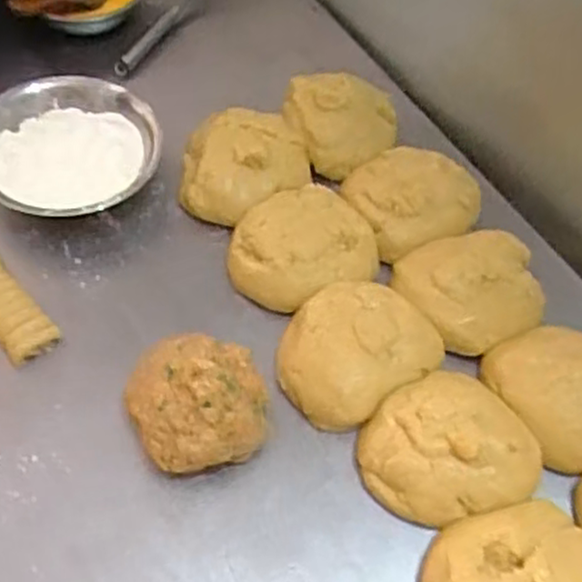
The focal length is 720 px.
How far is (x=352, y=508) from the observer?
615 millimetres

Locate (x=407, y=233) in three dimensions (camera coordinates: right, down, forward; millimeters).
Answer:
(118, -58, 737)

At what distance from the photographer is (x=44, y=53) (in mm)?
912

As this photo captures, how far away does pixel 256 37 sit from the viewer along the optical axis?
3.241 feet

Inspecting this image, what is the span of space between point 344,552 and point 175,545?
13.9 centimetres

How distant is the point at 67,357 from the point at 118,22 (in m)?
0.45

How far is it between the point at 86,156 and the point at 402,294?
36.2 centimetres

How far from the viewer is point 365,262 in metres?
0.71

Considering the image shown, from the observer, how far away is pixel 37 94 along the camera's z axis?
0.78 meters

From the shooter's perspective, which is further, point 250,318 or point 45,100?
point 45,100

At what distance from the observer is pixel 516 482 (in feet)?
1.97

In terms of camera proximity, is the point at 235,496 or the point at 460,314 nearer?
the point at 235,496

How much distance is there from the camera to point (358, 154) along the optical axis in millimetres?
809

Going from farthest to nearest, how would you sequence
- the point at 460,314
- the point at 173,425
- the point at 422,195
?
the point at 422,195, the point at 460,314, the point at 173,425

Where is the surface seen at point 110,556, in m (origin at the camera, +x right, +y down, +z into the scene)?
(-0.145, 0.214, 0.576)

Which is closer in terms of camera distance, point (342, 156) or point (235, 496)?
point (235, 496)

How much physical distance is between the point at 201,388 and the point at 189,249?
0.21m

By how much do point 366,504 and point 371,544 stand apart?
3.4 cm

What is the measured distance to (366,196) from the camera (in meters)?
0.74

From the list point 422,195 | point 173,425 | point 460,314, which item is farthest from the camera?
point 422,195

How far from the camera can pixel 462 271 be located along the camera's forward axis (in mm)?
699

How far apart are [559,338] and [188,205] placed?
39.1cm

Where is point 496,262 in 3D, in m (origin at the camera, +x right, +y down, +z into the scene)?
(0.201, -0.028, 0.712)
